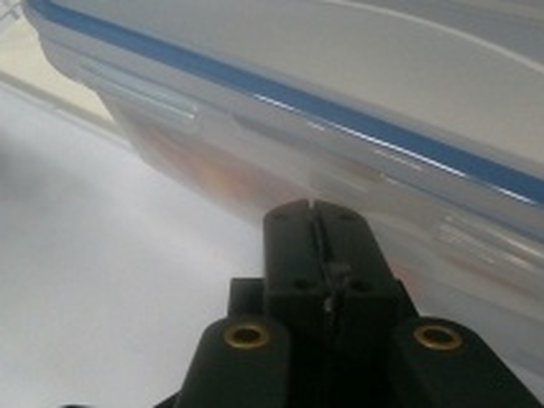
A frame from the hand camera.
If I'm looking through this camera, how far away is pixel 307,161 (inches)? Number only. 4.0
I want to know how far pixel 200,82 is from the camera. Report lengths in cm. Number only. 12.1
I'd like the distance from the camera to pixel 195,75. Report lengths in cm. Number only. 12.0
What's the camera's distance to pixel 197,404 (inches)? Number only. 2.4
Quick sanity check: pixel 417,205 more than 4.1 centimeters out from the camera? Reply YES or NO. YES.
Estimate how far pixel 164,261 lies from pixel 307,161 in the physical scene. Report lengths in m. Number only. 0.095
